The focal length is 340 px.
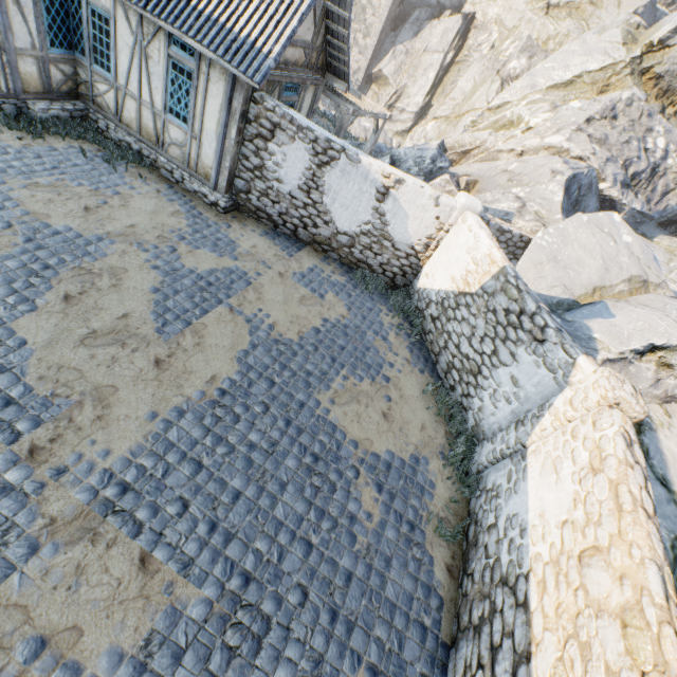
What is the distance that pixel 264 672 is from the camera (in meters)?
3.91

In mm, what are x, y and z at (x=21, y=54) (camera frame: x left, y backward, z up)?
(7531, -8047, 6752)

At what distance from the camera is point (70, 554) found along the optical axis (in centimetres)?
388

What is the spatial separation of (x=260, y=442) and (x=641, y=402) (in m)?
5.88

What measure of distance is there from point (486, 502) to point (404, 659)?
273 centimetres

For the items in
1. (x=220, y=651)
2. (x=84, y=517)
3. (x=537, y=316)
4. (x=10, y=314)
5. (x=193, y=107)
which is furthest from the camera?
(x=193, y=107)

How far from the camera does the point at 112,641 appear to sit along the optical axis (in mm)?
3590

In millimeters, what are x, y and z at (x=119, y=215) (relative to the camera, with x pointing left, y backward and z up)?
(5091, -7852, 2858)

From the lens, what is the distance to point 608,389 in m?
5.02

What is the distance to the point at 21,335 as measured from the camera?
5.23 meters

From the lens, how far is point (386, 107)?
3350cm

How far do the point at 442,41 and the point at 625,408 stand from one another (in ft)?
126

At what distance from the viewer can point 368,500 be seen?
5781 millimetres

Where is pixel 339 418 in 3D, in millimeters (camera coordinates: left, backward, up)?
(-10, -6645, -1568)

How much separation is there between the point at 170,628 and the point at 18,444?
2.97 m

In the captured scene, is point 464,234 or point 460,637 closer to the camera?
point 460,637

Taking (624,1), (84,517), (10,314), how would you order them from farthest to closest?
(624,1), (10,314), (84,517)

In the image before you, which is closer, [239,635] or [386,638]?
[239,635]

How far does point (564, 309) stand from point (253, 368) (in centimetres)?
709

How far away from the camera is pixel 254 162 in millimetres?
8992

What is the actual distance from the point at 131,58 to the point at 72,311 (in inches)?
274

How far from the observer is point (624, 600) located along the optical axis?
3.32 meters

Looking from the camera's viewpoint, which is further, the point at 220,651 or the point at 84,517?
the point at 84,517
